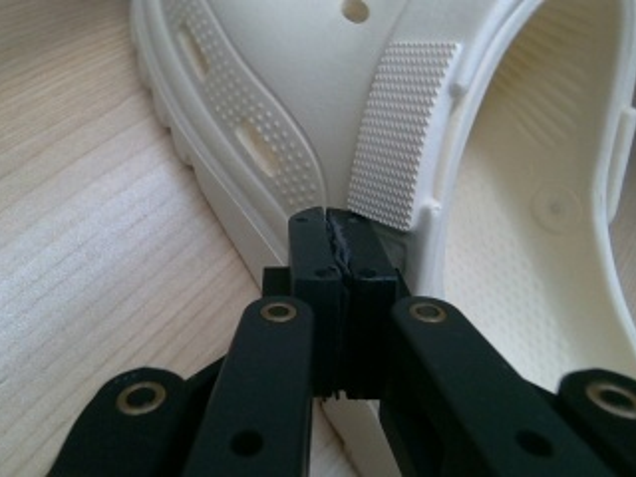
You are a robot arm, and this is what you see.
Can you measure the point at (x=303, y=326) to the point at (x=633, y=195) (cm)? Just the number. 25.0
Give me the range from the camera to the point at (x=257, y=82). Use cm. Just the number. 11.4
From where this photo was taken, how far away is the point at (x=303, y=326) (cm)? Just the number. 7.0
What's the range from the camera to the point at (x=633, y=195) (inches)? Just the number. 9.7
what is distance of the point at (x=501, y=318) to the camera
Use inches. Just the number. 6.8
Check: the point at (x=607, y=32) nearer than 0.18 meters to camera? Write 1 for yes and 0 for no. 1
